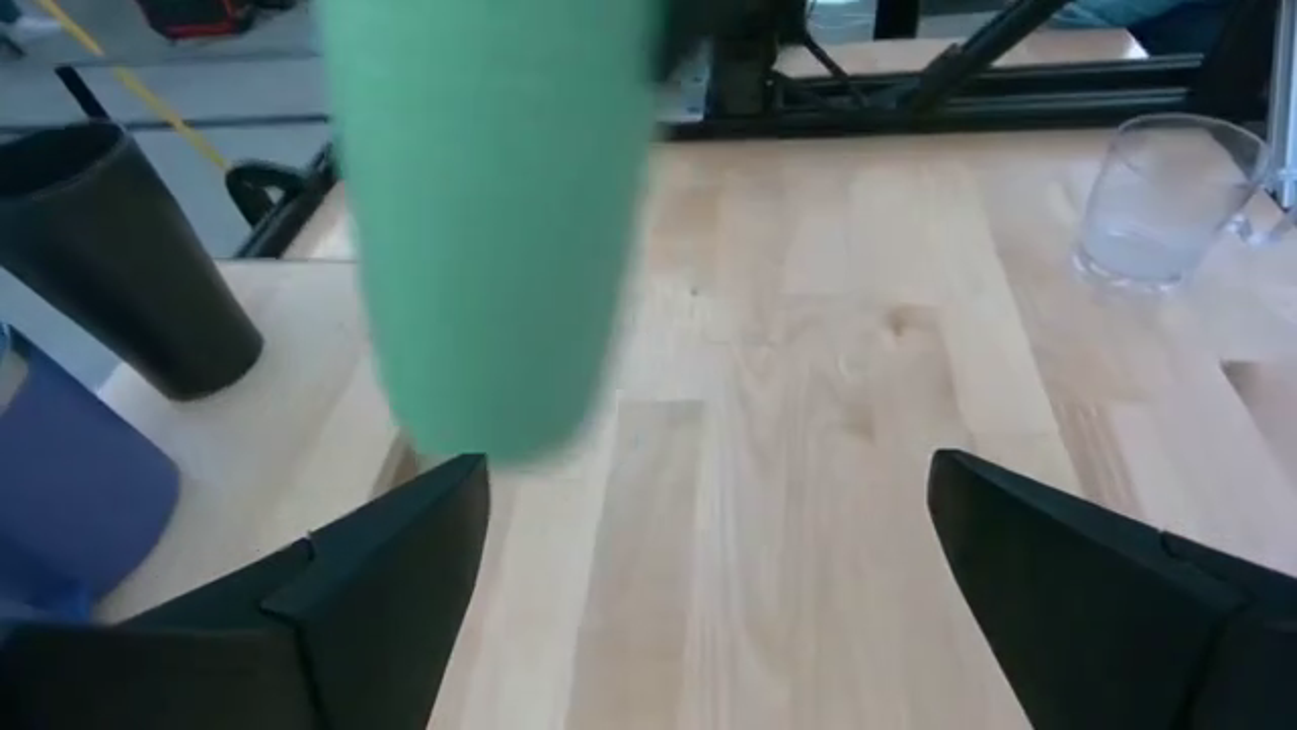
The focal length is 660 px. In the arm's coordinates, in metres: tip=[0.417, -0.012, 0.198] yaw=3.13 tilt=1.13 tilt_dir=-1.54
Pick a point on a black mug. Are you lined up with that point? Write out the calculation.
Black mug: pixel (102, 246)
Where the gripper would land if lowered vertically: below the image
Error right in the image ~ -0.256 m
Error up in the image ~ 0.174 m
Image right, in the arm's axes = (cos(yaw), sin(yaw)) = (cos(3.13), sin(3.13)) = (-1.000, 0.012)
Image up, in the arm's axes = (-sin(yaw), cos(yaw)) = (-0.012, -1.000)
Move = error right * image right + error up * image up = -0.256 * (-1.000, 0.012) + 0.174 * (-0.012, -1.000) = (0.254, -0.177) m
Target = tip + move = (0.417, -0.012) + (0.254, -0.177) = (0.671, -0.189) m
Distance to move = sqrt(0.254**2 + (-0.177)**2) = 0.310 m
Lined up (within 0.02 m)? 0.310 >= 0.02, so no
